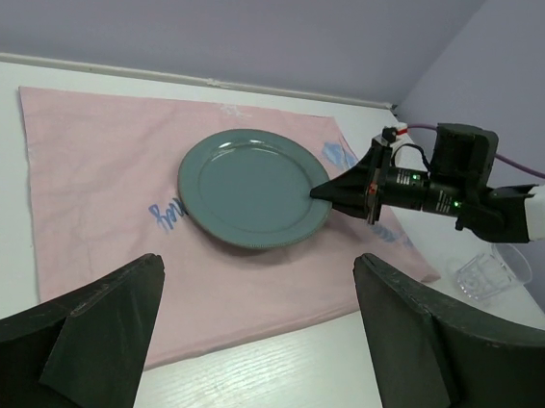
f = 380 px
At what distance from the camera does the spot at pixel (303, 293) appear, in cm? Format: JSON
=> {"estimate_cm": 50.0}
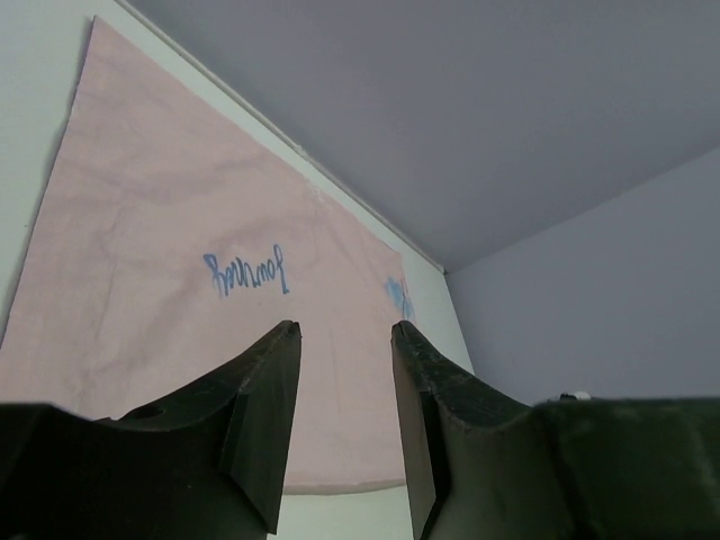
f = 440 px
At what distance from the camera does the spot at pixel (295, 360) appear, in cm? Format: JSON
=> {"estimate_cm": 13.8}
